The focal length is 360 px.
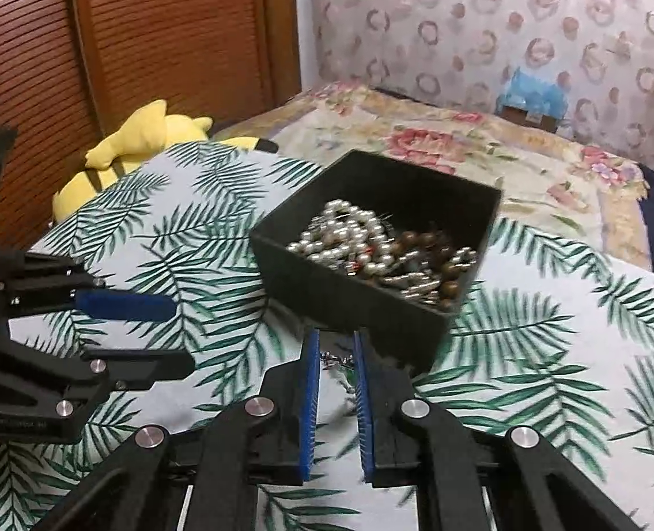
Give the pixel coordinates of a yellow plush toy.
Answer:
(137, 157)

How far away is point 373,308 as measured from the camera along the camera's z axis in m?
0.18

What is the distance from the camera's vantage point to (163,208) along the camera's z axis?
346 mm

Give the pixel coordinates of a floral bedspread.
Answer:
(454, 134)

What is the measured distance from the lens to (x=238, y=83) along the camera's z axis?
1168 mm

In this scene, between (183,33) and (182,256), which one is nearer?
(182,256)

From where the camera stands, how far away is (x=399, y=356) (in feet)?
0.66

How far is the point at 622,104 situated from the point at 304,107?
1642mm

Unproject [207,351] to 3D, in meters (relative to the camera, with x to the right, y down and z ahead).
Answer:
(-0.078, 0.057, 0.219)

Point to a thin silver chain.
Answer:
[336,360]

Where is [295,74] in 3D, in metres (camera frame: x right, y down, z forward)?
(-0.218, -1.289, 2.156)

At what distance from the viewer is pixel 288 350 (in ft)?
0.71

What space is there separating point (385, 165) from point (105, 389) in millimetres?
243

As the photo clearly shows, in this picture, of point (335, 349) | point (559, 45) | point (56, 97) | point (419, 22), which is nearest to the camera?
point (335, 349)

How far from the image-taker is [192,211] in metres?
0.34

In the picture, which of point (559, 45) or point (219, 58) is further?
point (559, 45)

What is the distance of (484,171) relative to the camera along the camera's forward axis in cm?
92.2

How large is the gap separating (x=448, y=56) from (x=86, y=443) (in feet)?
7.03

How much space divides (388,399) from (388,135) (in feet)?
3.72

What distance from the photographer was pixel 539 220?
741 mm
